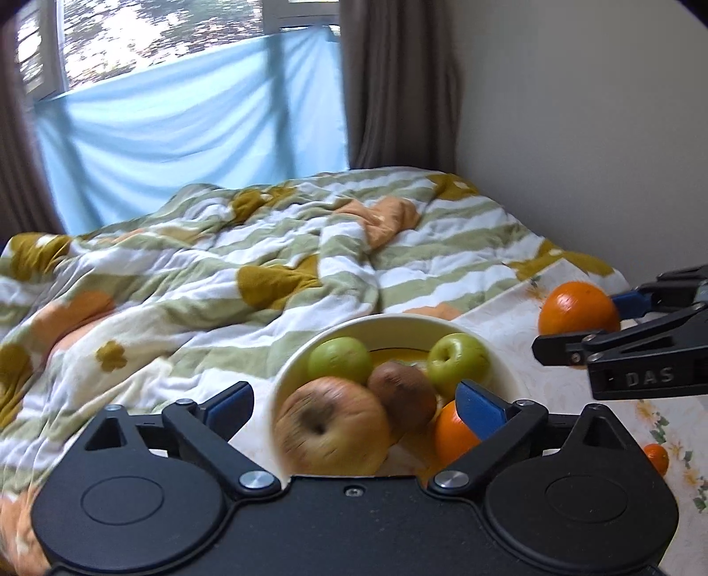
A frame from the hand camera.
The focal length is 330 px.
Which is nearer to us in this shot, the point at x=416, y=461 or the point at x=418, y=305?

the point at x=416, y=461

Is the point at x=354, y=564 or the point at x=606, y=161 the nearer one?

the point at x=354, y=564

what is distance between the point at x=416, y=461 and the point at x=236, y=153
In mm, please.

about 1295 mm

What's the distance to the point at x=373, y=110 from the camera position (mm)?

about 1073 mm

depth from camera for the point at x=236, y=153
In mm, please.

about 1146 mm

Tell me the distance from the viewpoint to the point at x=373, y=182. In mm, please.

about 1025 mm

